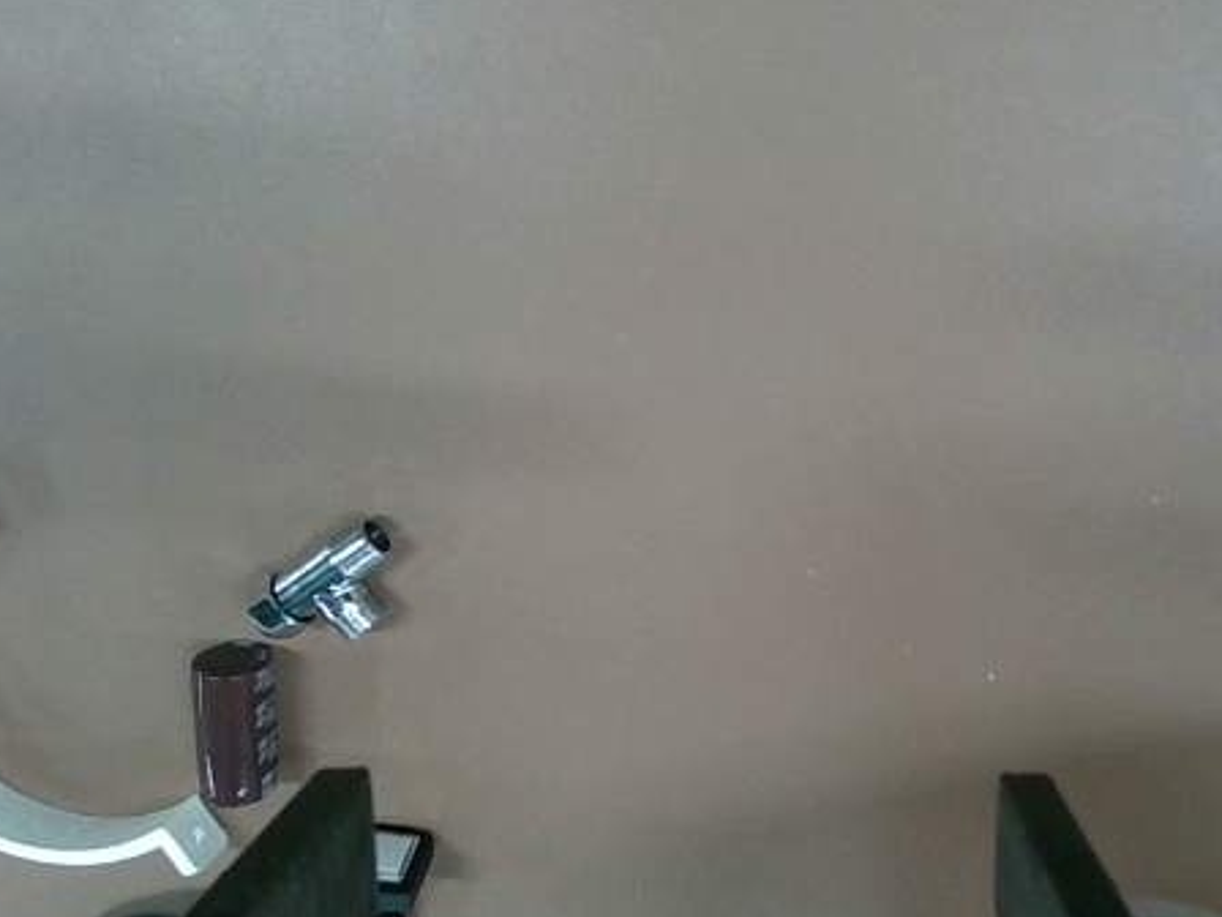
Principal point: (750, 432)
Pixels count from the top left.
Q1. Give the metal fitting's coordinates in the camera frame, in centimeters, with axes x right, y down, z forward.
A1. (-16.3, 5.7, 40.7)

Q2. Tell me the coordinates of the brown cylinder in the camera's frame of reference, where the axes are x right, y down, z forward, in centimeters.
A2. (-20.7, 11.6, 42.0)

